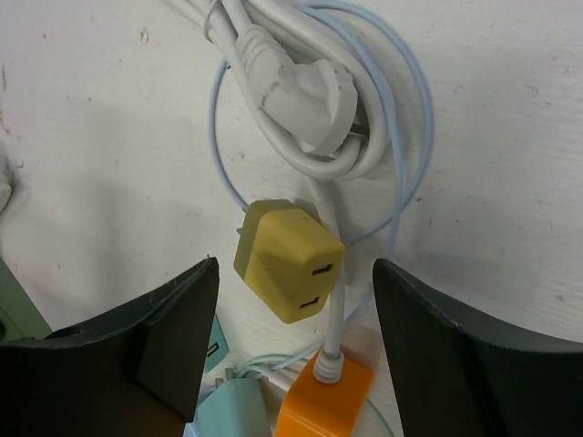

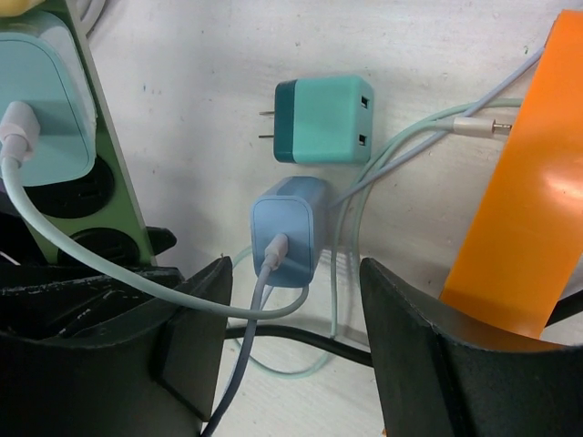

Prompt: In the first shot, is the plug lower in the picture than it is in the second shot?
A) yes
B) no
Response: A

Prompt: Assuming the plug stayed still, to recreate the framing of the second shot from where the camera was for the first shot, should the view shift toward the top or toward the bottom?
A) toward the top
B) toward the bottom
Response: B

